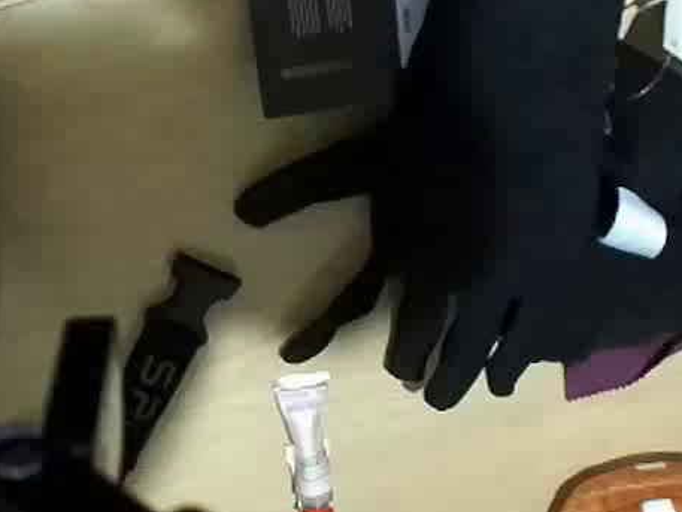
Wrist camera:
depth reading for the spot at (633, 412): 637 mm
depth reading for the spot at (503, 432): 617 mm
depth reading for the spot at (30, 336): 508 mm
